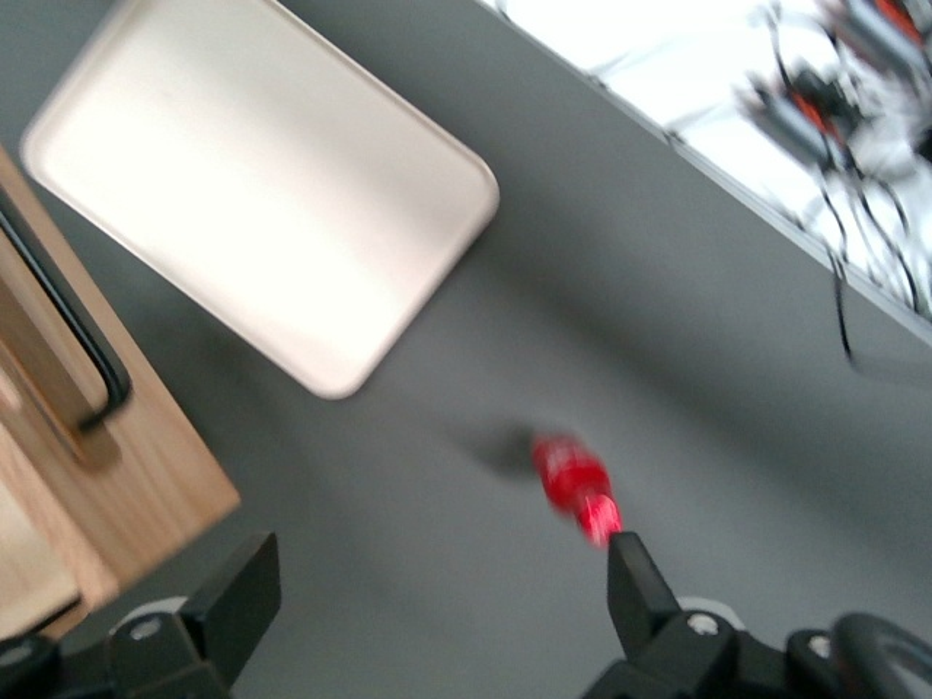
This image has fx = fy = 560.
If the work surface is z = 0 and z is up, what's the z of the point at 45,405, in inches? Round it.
approximately 12 inches
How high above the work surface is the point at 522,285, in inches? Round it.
approximately 0 inches
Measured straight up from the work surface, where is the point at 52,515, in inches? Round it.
approximately 12 inches
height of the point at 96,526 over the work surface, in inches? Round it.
approximately 12 inches
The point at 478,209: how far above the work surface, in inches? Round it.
approximately 0 inches
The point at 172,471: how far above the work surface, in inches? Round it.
approximately 9 inches
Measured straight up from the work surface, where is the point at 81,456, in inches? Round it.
approximately 11 inches
